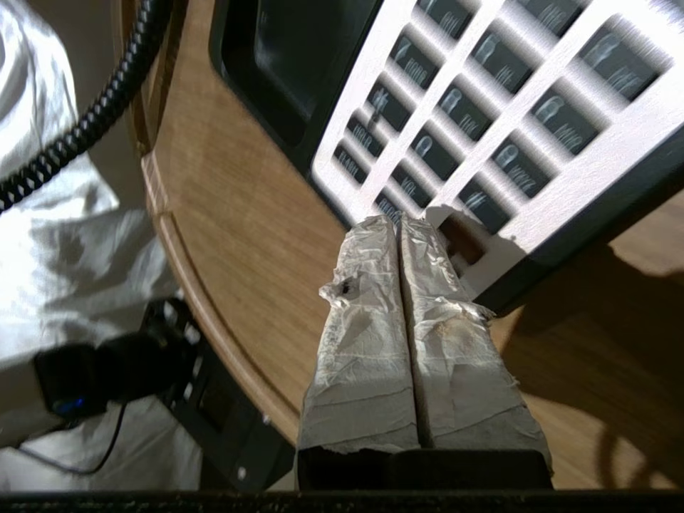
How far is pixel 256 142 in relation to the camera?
234 millimetres

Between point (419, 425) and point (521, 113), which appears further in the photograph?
point (521, 113)

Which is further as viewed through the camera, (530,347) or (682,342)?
(530,347)

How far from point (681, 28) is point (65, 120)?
579mm

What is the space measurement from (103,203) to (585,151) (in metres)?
0.59

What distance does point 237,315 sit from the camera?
0.28m

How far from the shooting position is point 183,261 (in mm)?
304

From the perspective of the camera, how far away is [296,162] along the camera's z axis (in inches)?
6.52

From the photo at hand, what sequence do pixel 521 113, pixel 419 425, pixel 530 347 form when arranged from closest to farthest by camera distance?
pixel 419 425
pixel 521 113
pixel 530 347

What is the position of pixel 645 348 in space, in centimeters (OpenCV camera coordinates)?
(9.5, 2.9, 13.8)

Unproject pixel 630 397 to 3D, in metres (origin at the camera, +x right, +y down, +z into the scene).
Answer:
(0.095, 0.046, 0.145)

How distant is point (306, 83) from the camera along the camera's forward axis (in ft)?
0.55

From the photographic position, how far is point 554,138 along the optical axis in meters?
0.10

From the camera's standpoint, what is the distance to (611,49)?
0.09 m

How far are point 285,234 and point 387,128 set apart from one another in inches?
4.55

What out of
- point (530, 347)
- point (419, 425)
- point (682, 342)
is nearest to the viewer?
point (419, 425)

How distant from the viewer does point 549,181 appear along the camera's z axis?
0.344 ft

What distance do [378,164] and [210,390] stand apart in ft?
1.67

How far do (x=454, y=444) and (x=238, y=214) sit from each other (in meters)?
0.21

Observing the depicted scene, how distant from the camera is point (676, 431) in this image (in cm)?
13.9

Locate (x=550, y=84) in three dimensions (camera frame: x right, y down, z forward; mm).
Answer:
(45, -37, 96)

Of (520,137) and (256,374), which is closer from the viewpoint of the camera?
(520,137)

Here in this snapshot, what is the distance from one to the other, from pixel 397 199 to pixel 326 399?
0.08 m
